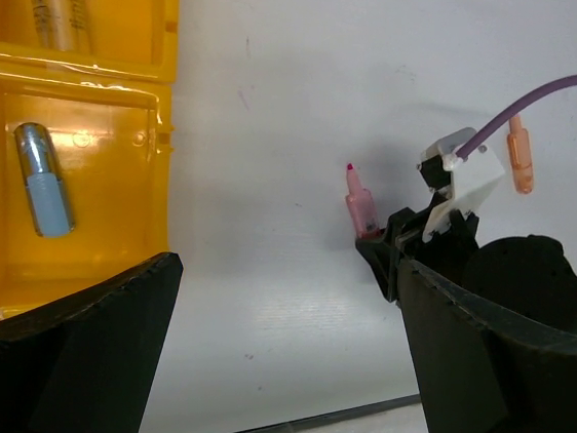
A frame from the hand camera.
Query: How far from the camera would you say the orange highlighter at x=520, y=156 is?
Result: 49.4 centimeters
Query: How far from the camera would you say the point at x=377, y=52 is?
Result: 40.6 centimeters
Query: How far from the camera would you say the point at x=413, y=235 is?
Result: 31.1 centimeters
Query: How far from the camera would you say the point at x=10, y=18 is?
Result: 28.8 centimeters
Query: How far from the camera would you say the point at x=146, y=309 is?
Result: 12.3 centimeters
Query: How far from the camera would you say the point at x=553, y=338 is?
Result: 7.4 centimeters
